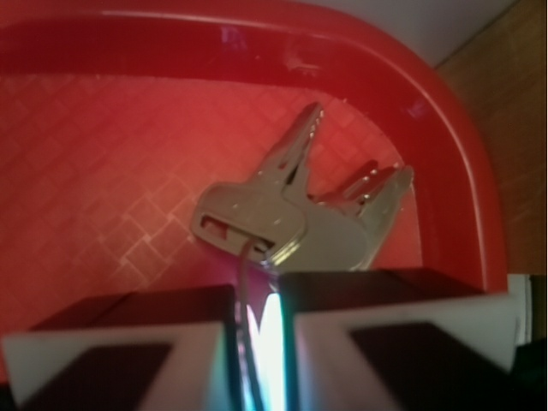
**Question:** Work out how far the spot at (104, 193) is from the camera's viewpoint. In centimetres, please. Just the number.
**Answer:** 7.2

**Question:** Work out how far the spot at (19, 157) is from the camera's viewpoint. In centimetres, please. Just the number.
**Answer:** 6.9

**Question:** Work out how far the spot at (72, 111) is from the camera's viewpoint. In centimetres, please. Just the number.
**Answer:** 7.4

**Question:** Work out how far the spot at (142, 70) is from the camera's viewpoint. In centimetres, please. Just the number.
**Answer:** 7.8

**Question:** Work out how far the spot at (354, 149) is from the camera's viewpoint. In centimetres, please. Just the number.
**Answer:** 8.7

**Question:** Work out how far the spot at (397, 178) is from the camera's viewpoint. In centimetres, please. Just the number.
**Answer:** 8.3

